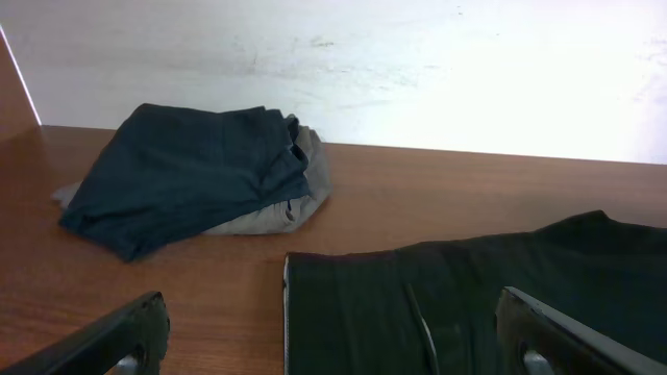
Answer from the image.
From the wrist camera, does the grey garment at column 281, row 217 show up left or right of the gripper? Left
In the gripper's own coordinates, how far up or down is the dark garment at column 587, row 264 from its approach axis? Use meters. 0.159 m down
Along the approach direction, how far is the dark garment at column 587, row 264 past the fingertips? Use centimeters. 21.7 cm
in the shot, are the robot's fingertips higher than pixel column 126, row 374 Yes
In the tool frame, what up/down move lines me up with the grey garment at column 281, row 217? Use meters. 0.118 m down
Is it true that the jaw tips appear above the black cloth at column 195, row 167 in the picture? No
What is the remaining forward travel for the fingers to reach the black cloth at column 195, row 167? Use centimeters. 29.8 cm
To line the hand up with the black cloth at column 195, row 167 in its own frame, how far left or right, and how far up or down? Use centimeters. 16.4 cm to the left; 8.1 cm down
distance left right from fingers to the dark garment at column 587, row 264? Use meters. 0.272 m to the right
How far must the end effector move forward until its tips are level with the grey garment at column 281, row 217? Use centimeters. 24.7 cm
